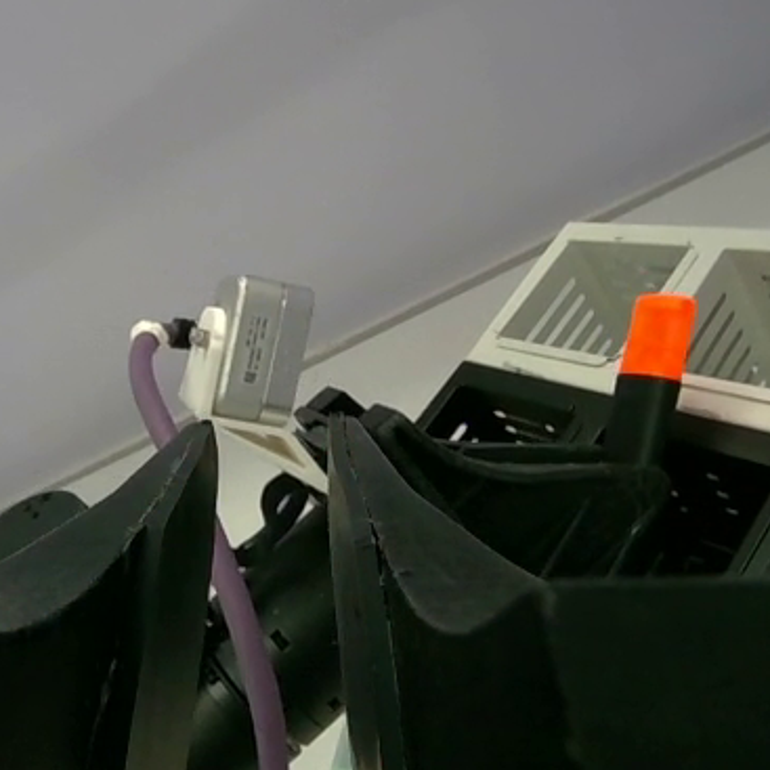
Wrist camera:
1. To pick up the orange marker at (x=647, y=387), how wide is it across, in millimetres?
21mm.
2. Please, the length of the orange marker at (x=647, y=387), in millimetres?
65mm.
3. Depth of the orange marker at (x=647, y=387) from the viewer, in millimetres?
301mm.
